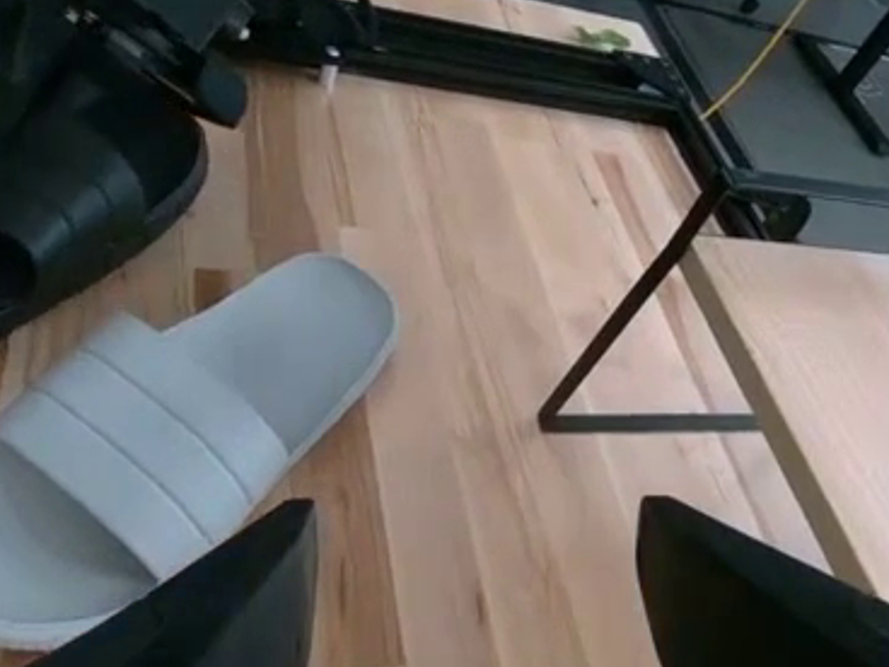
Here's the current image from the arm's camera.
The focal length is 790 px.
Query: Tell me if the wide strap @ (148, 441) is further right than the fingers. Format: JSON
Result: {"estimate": false}
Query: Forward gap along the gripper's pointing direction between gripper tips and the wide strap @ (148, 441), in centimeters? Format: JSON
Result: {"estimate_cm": 18.0}
